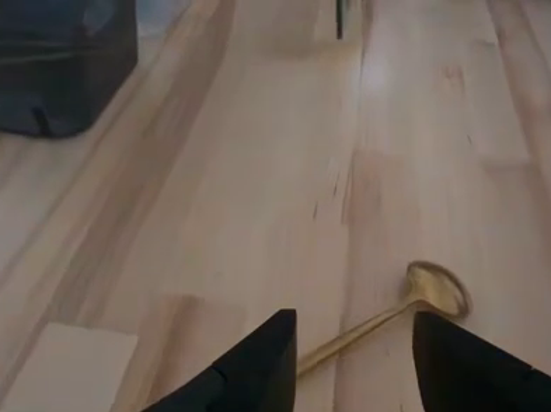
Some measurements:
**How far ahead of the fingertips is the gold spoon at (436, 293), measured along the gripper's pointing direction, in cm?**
12 cm

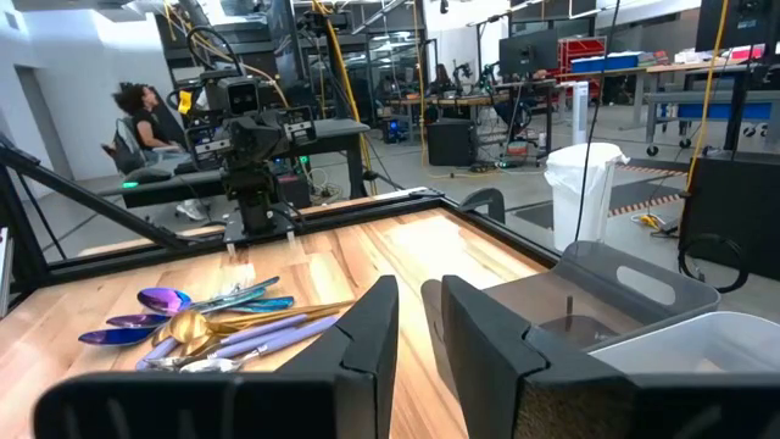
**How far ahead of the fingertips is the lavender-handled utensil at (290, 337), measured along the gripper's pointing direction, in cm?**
26 cm

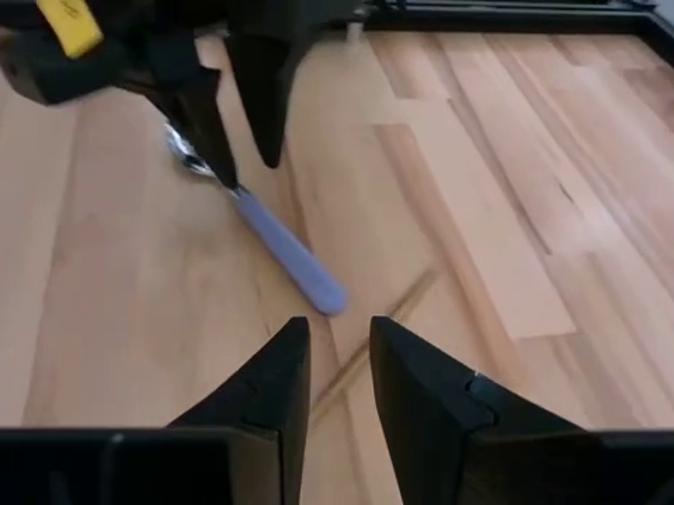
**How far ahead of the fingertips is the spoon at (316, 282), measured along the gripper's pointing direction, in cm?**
12 cm

